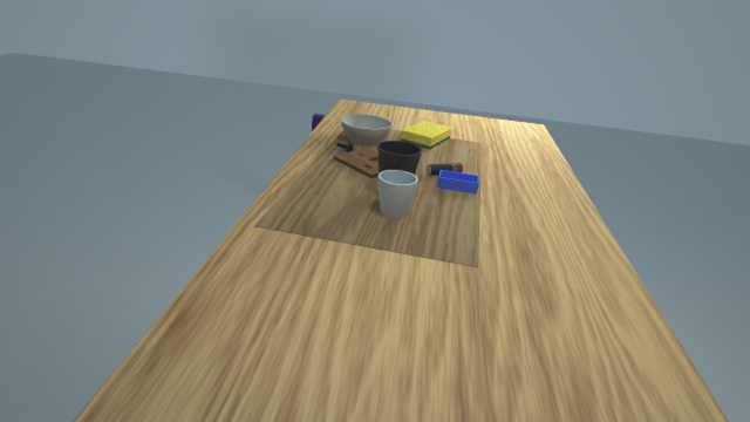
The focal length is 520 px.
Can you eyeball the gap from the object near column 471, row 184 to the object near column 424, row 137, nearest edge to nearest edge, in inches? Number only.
7.0
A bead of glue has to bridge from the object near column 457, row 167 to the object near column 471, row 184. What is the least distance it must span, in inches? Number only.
0.7
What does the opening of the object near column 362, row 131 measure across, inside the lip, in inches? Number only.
4.2
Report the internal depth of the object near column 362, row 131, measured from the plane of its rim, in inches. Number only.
1.4
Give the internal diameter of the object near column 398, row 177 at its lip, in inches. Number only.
2.2
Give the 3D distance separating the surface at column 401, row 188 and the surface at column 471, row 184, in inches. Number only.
7.7
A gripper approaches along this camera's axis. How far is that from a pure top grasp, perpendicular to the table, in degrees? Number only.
65
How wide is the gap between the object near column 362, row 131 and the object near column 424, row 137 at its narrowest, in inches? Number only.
1.1
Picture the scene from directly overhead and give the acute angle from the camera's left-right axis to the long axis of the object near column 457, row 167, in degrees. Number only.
22
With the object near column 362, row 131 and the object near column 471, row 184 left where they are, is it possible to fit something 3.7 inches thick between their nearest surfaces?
Yes
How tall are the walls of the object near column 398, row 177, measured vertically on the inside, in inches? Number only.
2.3
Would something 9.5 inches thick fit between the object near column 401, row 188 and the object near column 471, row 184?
No
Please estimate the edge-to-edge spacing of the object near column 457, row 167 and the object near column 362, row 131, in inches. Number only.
5.9
